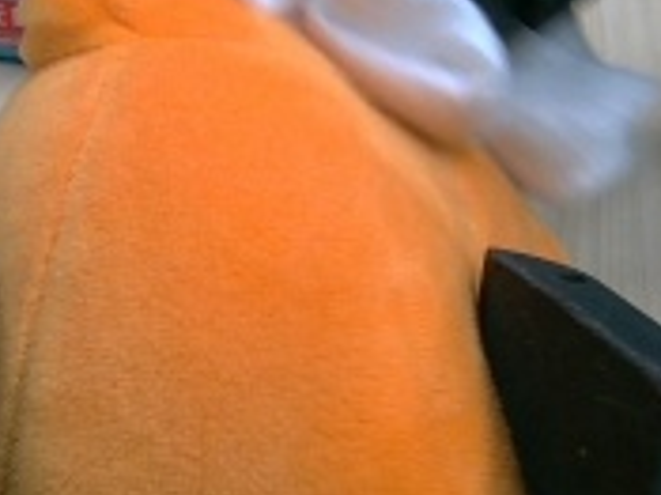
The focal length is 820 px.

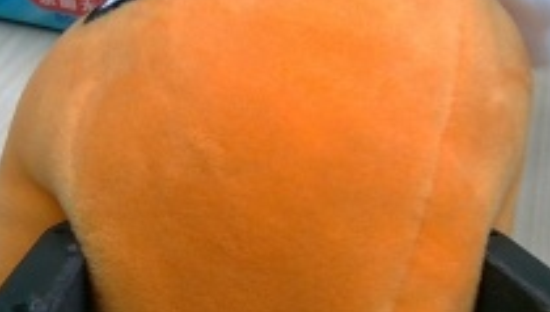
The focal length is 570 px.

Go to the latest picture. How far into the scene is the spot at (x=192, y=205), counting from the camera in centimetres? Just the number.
6.9
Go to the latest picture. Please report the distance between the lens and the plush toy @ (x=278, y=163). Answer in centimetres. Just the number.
7.0
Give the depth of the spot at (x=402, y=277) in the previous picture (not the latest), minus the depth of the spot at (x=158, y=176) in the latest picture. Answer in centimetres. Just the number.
2.3
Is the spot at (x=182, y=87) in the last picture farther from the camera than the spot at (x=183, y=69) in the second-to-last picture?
no
